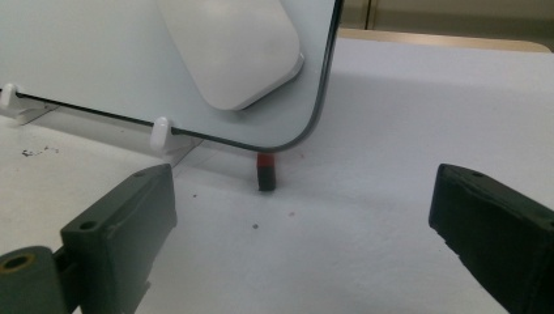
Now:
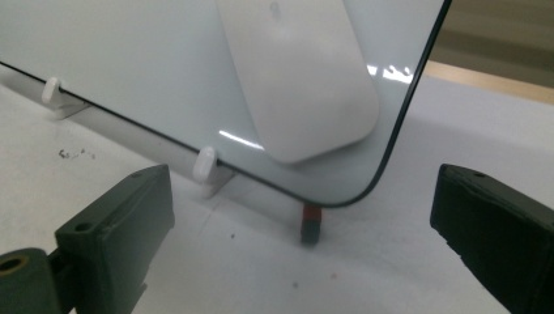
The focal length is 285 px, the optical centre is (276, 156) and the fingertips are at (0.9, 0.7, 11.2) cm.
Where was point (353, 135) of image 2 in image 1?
[281, 70]
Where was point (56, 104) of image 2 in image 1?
[16, 109]
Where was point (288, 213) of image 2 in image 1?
[246, 170]
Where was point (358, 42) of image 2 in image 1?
out of view
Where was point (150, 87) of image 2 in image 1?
[102, 74]
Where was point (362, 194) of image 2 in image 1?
[306, 130]
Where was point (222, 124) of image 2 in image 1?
[171, 95]
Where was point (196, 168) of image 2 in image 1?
[152, 139]
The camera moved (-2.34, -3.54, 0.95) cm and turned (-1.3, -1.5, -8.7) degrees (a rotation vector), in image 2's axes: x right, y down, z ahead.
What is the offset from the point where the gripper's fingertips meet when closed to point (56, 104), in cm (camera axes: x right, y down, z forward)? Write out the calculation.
Same point in image 1: (16, 109)
Lens distortion: small
With the camera's turn undone = (16, 109) rotated by (1.3, 1.5, 8.7) degrees = (38, 66)
Parallax in y = 66 - 104 = -38 px
Pixels from centre = 66 - 156 = -90 px
Depth = (focal length × move down - pixels from centre × move ahead) / parallax = (285 × (-3.54) - (-90) × 0.95) / (-38) = (-1008.9 - (-85.5)) / (-38) = -923.4 / (-38) = 24.3 cm
Right of the camera ≈ -18.9 cm
Down from the camera ≈ -4.5 cm
Offset = (right, down, depth) - fingertips = (-18.9, -4.5, 24.3) - (0.9, 0.7, 11.2) = (-19.8, -5.2, 13.1) cm
Would closing now pinch that exact spot? no
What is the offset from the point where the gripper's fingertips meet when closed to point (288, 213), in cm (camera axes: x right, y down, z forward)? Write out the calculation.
Same point in image 1: (246, 170)
Lens distortion: small
With the camera's turn undone = (246, 170) rotated by (1.3, 1.5, 8.7) degrees = (252, 159)
Parallax in y = 159 - 213 = -54 px
Pixels from centre = 159 - 156 = 3 px
Depth = (focal length × move down - pixels from centre × move ahead) / parallax = (285 × (-3.54) - 3 × 0.95) / (-54) = (-1008.9 - 2.85) / (-54) = -1011.75 / (-54) = 18.7 cm
Right of the camera = (x - centre x) × depth / focal length = (288 - 276) × 18.7 / 285 = 0.8 cm
Down from the camera = (y - centre y) × depth / focal length = (213 - 156) × 18.7 / 285 = 3.7 cm
Offset = (right, down, depth) - fingertips = (0.8, 3.7, 18.7) - (0.9, 0.7, 11.2) = (-0.1, 3.0, 7.5) cm
Would closing now pinch that exact spot? no
